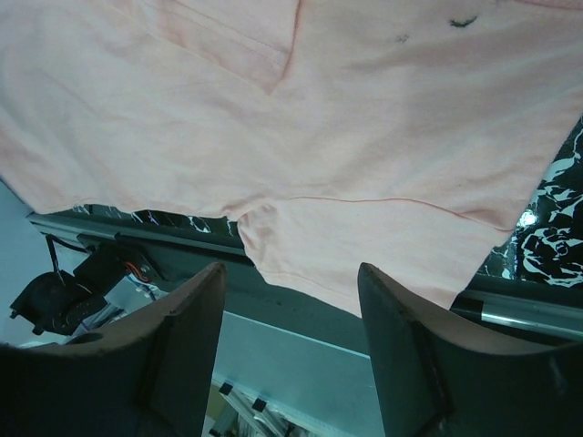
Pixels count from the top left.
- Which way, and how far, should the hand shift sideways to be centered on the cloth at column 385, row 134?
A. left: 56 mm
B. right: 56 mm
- B
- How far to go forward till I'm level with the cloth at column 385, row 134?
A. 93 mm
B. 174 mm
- A
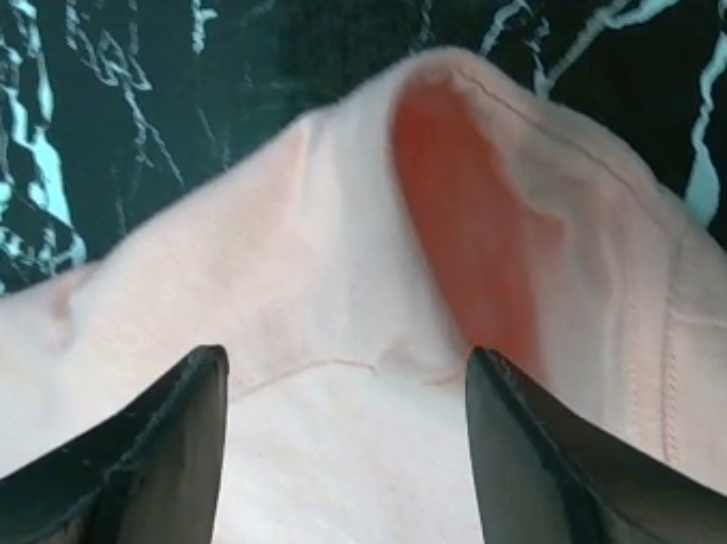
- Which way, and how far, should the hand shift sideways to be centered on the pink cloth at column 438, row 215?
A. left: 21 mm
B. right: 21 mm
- B
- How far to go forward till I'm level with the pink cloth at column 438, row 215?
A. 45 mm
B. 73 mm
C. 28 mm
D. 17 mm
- A
